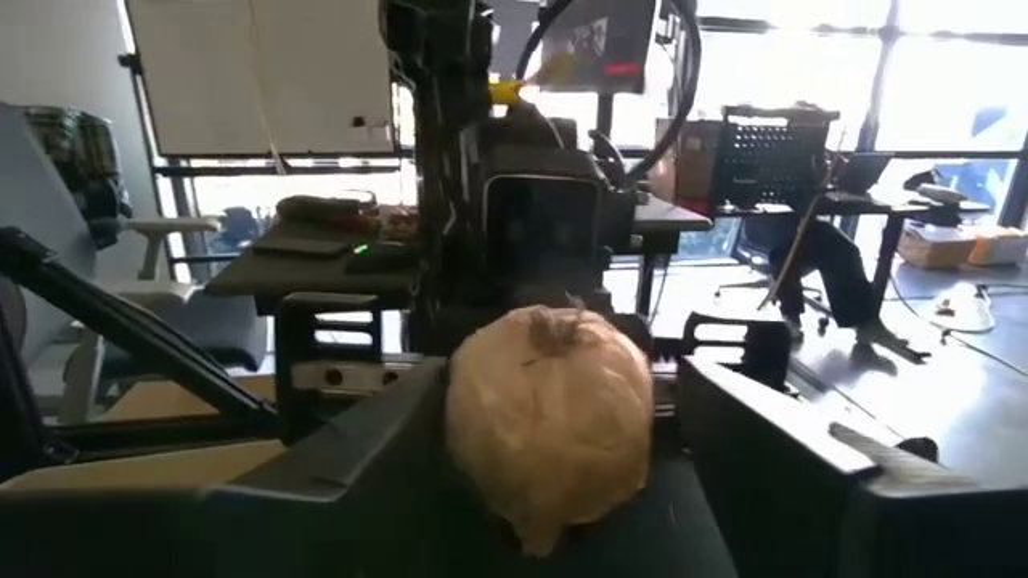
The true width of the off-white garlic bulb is 42 millimetres.
